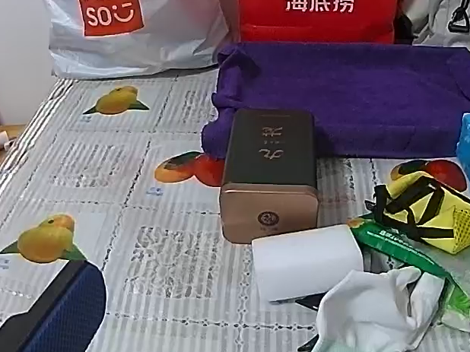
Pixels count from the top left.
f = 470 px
(1) To bring the white roll toward the green packet at column 389, row 239, should the gripper drag it rightward in the image?
Solution: Yes.
(2) To tow the white roll further from the centre of the photo, which side of it should the rope be tied to, left or right?
Solution: Right.
